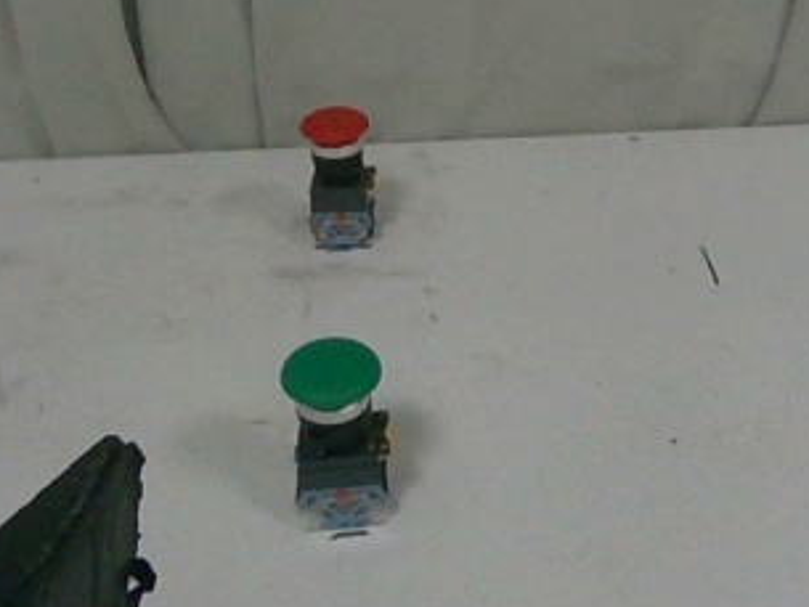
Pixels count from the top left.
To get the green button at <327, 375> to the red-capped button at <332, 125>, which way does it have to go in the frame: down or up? Up
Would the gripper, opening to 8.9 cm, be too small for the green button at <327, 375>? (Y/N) N
